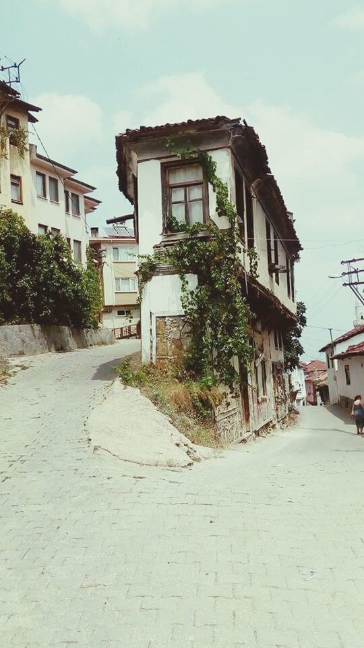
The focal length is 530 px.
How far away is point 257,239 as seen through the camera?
16391 mm

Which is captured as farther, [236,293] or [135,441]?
[236,293]

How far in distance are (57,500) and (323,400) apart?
61.3 m

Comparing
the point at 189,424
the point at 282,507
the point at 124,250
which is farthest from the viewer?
the point at 124,250

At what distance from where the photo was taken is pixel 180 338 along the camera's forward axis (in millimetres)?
12891

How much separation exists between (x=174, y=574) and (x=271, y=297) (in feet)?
40.0

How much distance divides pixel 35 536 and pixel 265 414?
13.4 metres

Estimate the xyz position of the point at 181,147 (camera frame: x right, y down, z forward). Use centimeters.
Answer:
(-1, -448, 1343)

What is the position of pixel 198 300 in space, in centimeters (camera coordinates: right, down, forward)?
(40, -57, 1263)

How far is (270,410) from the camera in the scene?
19234mm

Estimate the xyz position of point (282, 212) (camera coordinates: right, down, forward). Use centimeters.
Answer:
(378, -419, 1994)

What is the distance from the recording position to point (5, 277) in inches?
875

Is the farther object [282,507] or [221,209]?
[221,209]

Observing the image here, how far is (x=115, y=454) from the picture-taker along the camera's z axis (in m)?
8.14

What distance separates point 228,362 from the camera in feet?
41.2

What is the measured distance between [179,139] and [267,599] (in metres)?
11.6

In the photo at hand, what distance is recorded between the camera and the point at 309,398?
78.4m

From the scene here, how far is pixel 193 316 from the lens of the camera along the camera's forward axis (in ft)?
41.7

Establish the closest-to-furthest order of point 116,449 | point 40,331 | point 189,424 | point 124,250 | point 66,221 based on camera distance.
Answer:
point 116,449 → point 189,424 → point 40,331 → point 66,221 → point 124,250

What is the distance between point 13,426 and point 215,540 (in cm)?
614

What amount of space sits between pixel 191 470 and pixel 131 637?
4.62m

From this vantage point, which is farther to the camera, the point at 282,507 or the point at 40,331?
the point at 40,331

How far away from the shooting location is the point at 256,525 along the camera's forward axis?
5.52 meters
